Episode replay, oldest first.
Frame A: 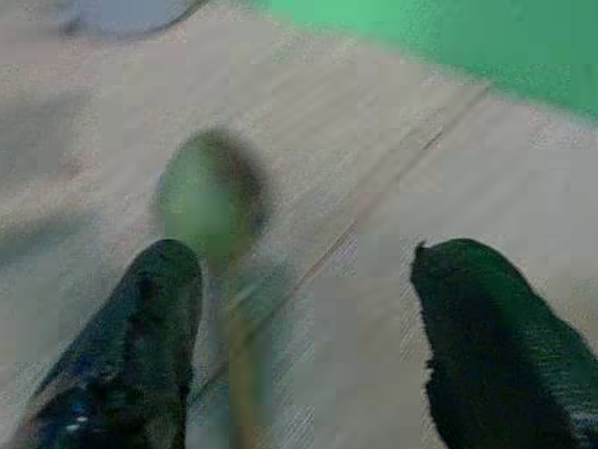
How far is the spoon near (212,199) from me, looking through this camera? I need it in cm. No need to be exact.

20

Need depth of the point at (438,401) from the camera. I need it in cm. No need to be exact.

9

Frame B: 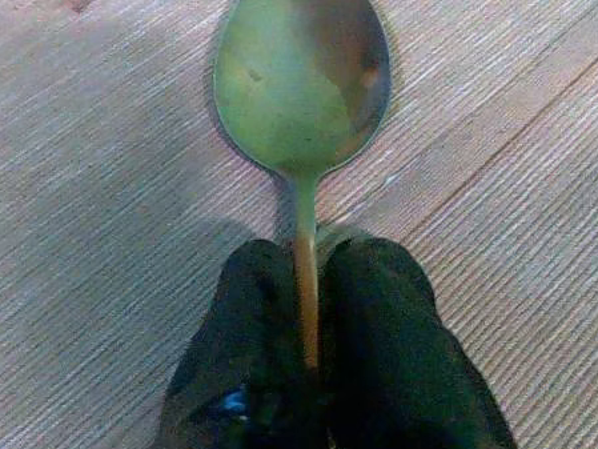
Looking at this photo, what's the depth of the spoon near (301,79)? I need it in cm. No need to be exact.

11

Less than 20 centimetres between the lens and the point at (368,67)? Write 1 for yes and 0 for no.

1

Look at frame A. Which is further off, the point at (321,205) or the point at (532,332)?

point at (321,205)

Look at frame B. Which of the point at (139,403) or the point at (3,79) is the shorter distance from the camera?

point at (139,403)

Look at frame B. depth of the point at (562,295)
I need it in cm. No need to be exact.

10

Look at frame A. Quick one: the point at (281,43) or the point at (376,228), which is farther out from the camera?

point at (281,43)

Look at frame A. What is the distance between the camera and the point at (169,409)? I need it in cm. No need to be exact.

7

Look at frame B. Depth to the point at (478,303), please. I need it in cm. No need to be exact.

10

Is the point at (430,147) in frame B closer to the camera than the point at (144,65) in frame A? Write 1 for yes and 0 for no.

1

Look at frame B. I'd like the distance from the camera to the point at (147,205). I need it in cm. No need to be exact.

11

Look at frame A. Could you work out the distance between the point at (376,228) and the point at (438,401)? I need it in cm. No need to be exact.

11

